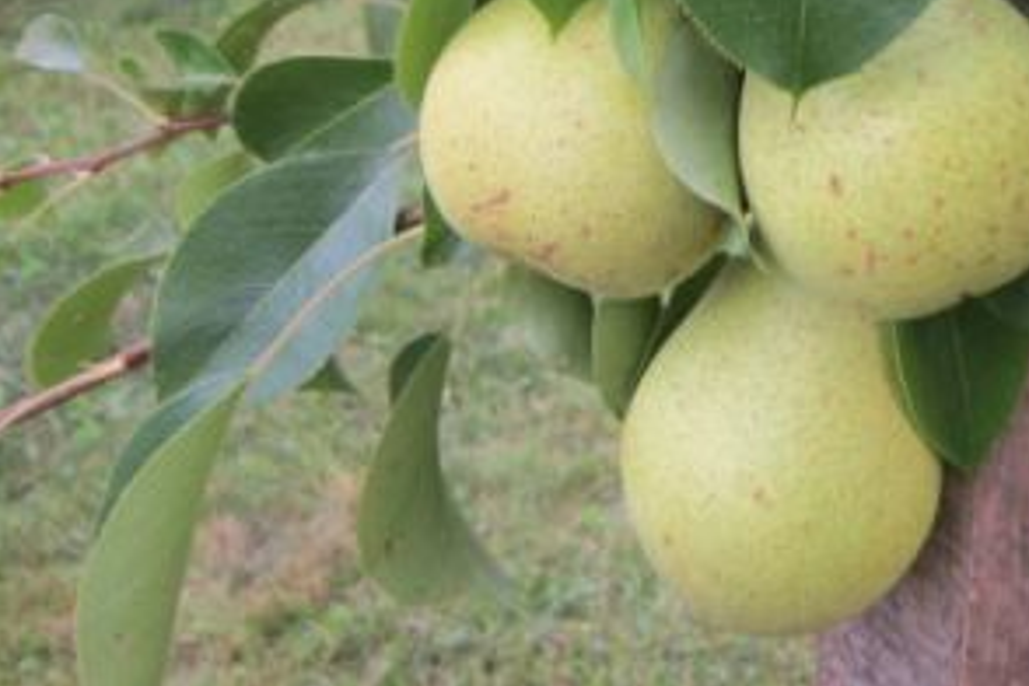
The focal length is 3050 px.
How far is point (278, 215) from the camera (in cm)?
74.6
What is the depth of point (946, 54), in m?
0.63
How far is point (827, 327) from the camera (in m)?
0.70
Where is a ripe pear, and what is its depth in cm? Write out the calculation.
Location: (775, 460)
Endpoints: (736, 267), (806, 631)
Span in the image = sqrt((806 - 736)^2 + (631 - 267)^2) = 371 px
Physical span: about 8.4 cm
Depth = focal length * physical span / span in the image = 3050 * 8.4 / 371 = 69.1 cm
